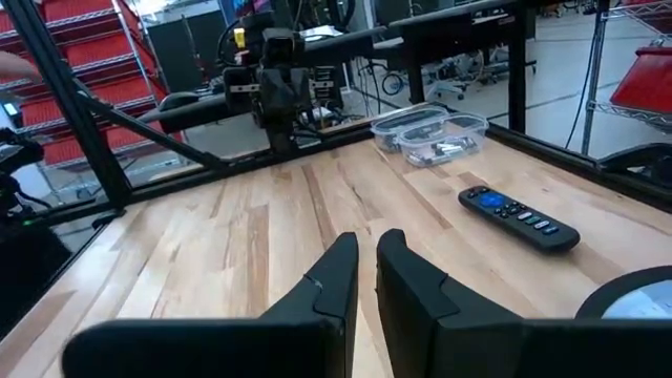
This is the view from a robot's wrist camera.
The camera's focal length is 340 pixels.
Whats the length of the black remote at pixel 551,236
No need to be exact. Say it as you would aloud.
fourteen centimetres
please estimate depth for the black remote at pixel 551,236
No need to be exact. Say it as you would aloud.
thirty-one centimetres
